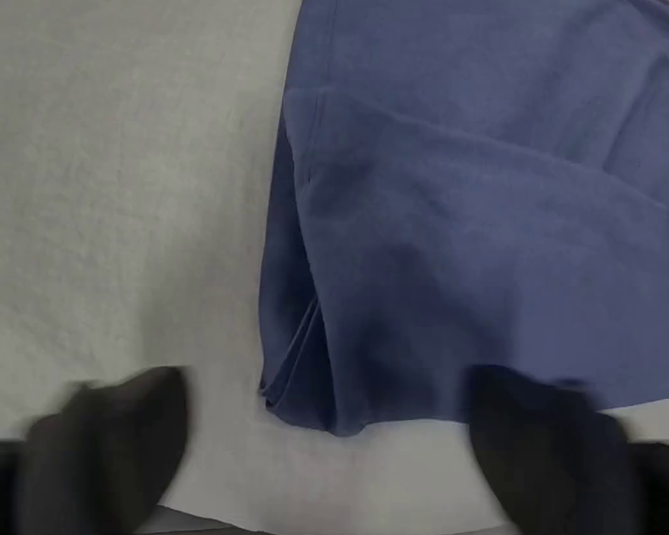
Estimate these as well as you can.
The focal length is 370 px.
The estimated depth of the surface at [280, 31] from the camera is 6.3 inches.
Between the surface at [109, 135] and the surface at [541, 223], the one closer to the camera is the surface at [109, 135].
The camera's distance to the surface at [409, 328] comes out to 5.9 inches.
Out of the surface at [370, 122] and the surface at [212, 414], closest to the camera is the surface at [212, 414].
